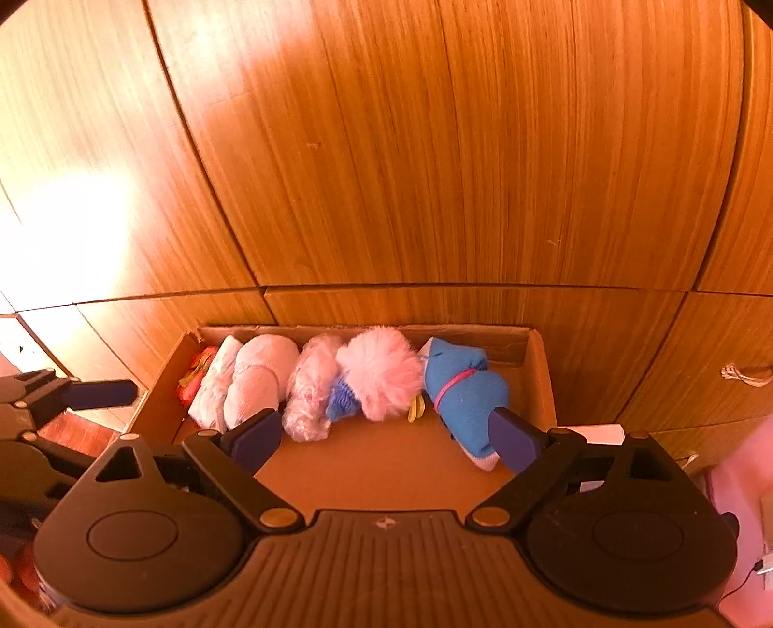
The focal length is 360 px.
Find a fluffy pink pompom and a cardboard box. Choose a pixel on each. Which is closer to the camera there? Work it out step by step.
Fluffy pink pompom: pixel (379, 375), depth ≈ 24.4 cm
Cardboard box: pixel (541, 387), depth ≈ 21.6 cm
Compare the depths: 21.6 < 24.4
Closer: cardboard box
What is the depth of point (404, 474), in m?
0.23
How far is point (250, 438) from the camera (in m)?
0.10
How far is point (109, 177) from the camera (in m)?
0.18
